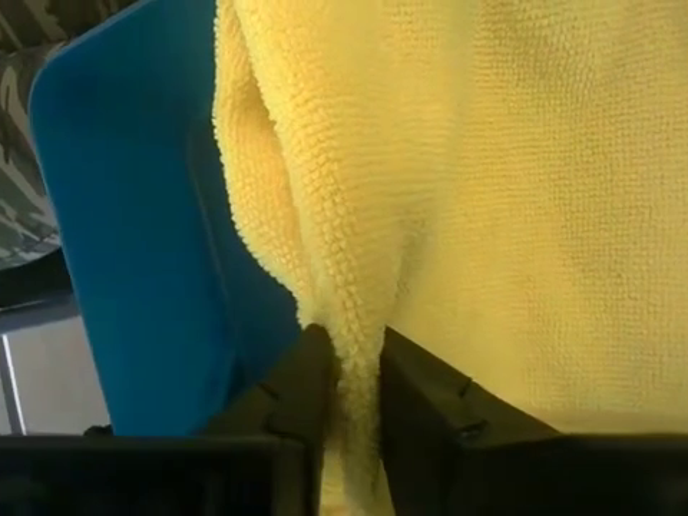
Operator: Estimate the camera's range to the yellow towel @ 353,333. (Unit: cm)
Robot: 8.9 cm
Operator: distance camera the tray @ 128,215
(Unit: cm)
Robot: 15.8 cm
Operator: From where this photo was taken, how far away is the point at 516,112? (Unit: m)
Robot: 0.134 m
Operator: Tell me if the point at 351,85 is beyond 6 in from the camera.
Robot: No
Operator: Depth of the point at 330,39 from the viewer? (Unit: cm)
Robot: 9.4 cm
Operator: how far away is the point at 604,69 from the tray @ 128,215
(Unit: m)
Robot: 0.153 m
